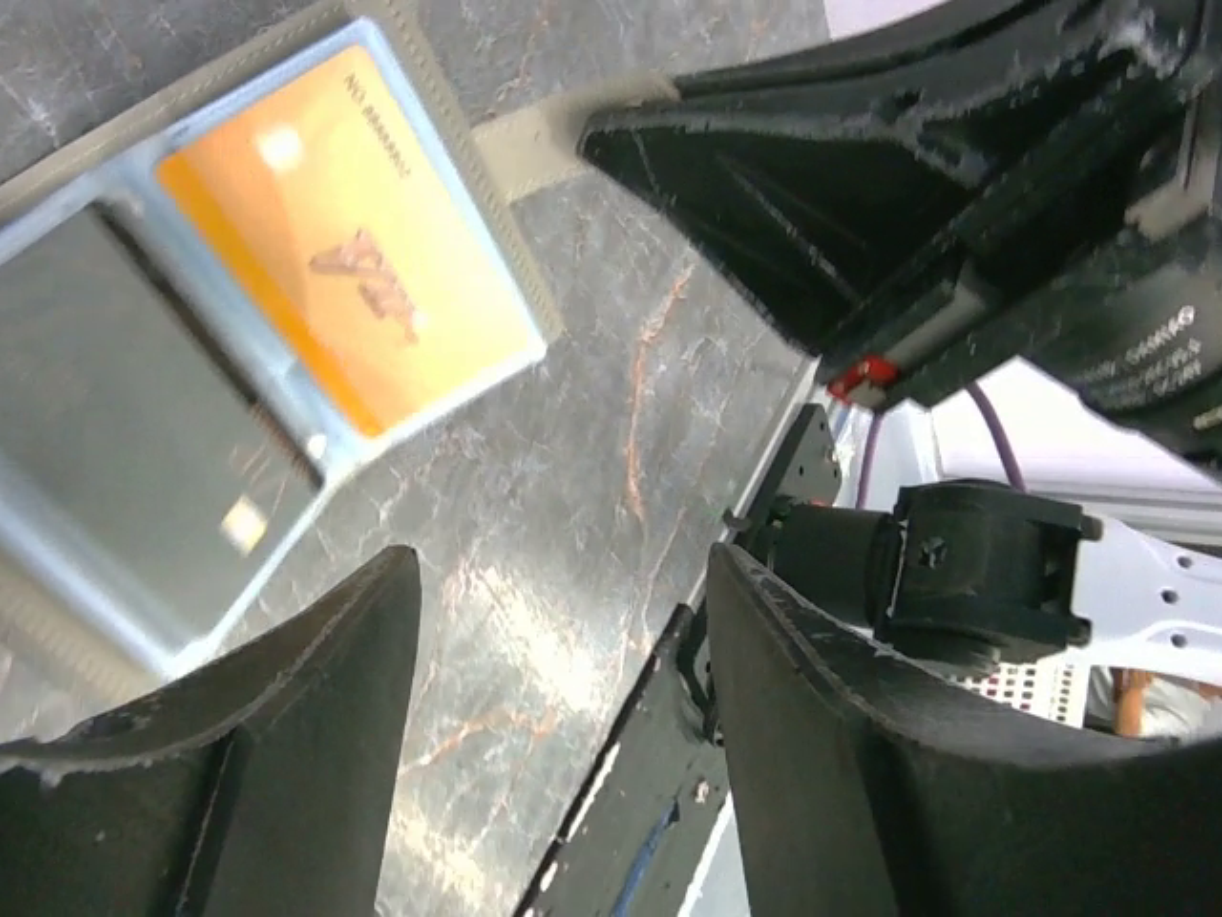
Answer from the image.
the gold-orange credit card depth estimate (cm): 18.9
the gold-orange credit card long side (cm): 8.5
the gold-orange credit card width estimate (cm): 5.4
